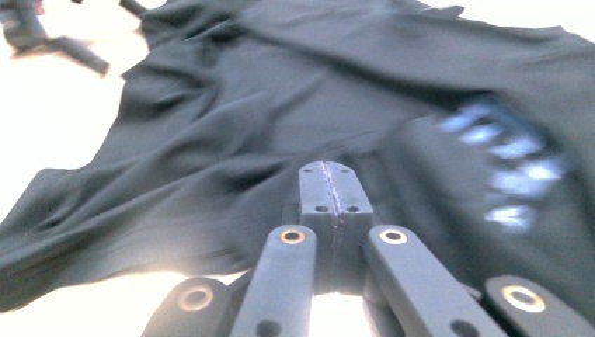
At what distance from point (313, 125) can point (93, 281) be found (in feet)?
0.504

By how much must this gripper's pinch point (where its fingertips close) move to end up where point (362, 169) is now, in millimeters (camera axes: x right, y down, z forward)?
(29, -8, 63)

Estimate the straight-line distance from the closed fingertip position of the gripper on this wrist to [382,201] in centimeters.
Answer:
6.1

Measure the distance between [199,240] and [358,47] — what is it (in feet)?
0.699

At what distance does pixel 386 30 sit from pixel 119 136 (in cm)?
24.7

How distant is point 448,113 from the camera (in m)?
0.207

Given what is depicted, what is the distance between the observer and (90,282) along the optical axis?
155mm

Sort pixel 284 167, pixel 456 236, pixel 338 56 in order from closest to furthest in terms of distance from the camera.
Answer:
pixel 456 236 < pixel 284 167 < pixel 338 56

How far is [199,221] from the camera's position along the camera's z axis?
0.159 meters

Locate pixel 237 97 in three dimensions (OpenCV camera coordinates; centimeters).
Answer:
(-4.6, -5.6, 23.8)

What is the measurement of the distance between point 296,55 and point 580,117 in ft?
0.687

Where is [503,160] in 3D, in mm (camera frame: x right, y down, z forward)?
(118, -5, 172)

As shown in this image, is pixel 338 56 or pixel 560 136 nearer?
pixel 560 136

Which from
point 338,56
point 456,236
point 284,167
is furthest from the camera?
point 338,56

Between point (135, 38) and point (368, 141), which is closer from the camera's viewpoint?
point (368, 141)

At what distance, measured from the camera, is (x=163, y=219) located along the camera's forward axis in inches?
6.26

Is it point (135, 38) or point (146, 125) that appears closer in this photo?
point (146, 125)

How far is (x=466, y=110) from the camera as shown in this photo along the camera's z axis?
0.672 ft

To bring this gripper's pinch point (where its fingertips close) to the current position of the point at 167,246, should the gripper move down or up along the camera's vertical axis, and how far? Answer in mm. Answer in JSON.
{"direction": "down", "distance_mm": 31}

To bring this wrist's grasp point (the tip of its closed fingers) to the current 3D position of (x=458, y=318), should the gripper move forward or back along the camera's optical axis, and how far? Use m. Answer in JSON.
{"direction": "back", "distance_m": 0.066}

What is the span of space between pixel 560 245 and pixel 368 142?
106 millimetres

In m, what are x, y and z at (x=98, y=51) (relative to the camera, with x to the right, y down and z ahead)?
(-0.202, -0.121, 0.309)

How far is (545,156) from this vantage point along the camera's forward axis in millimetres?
173

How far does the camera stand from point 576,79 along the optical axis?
21.8 centimetres

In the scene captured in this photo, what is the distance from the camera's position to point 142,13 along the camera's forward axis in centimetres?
30.9

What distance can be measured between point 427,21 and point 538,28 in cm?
9.1

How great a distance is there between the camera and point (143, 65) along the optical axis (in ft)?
0.861
